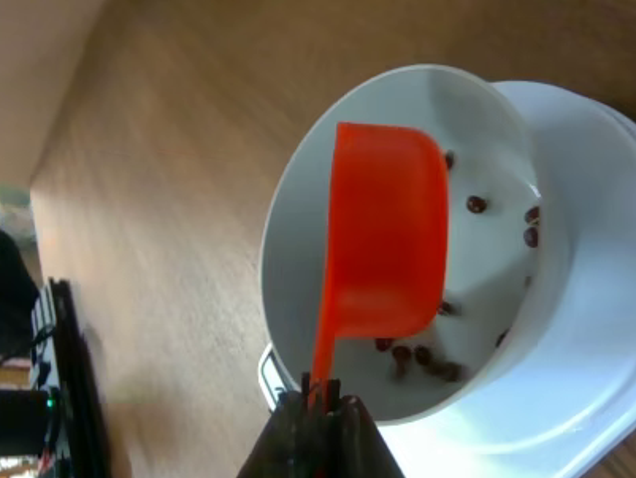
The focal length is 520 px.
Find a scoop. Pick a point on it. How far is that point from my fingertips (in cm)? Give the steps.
Where the fingertips would meet: pixel (329, 420), depth ≈ 9.5 cm
Scoop: pixel (386, 232), depth ≈ 10.8 cm
Forward = object depth − fingertip depth = 10.8 − 9.5 = 1.3 cm
Right of the fingertips ≈ 1.2 cm
Down from the fingertips ≈ -3.4 cm
Distance = √(forward² + right² + down²) = √(1.3² + 1.2² + (-3.4)²) = 3.8 cm
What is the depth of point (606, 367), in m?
0.16
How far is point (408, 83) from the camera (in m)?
0.18
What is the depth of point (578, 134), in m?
0.18
